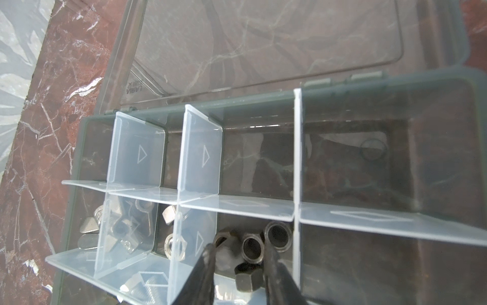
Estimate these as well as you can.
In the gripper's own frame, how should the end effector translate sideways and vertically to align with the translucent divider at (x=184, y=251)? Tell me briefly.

Go 3.4 cm to the left and 2.0 cm down.

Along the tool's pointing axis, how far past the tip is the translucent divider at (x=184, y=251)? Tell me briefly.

Roughly 1.5 cm ahead of the tips.

